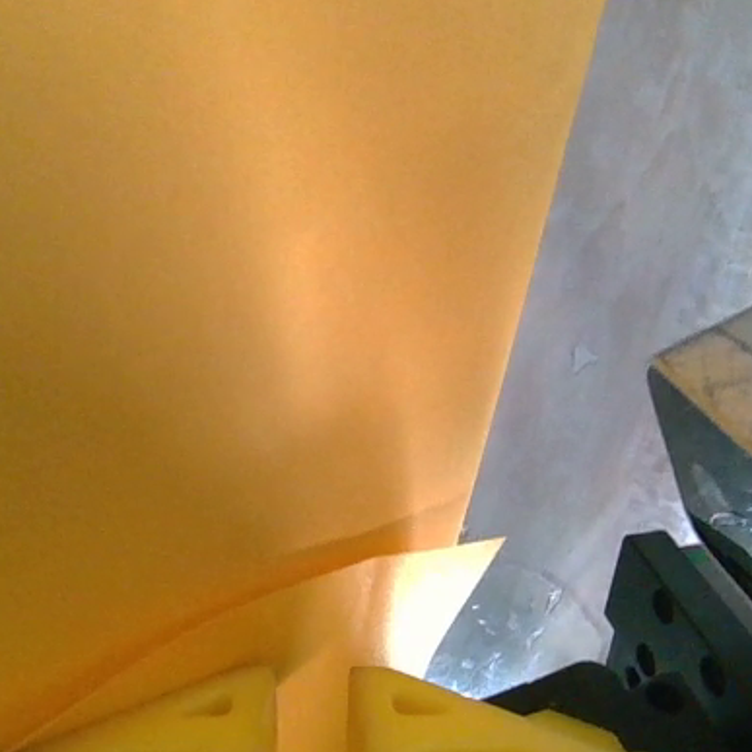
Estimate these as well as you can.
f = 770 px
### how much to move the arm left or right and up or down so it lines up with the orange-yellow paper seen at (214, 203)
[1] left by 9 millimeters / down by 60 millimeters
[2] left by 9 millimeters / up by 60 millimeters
2

